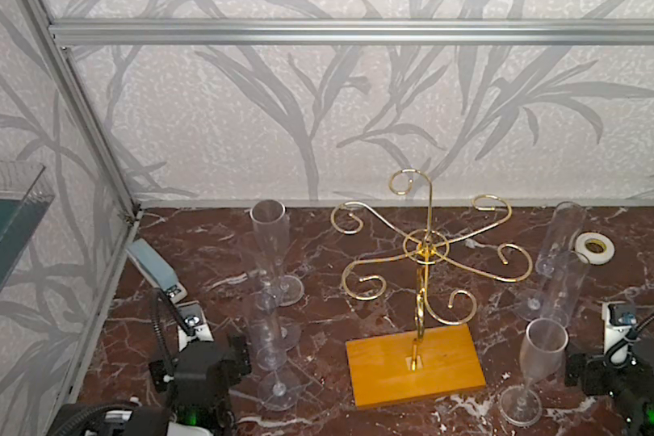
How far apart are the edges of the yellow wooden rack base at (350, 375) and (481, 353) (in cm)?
22.5
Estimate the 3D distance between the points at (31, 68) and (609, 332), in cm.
98.3
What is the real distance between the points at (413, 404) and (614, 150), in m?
0.660
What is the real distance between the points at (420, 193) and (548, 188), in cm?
27.3
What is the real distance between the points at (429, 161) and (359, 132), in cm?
15.7
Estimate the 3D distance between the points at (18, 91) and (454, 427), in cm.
85.7
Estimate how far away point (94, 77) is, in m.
1.041
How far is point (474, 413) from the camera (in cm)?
94.5
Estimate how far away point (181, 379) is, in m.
0.719
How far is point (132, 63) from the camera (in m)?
1.025
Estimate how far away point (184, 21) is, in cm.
96.9
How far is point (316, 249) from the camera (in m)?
1.170
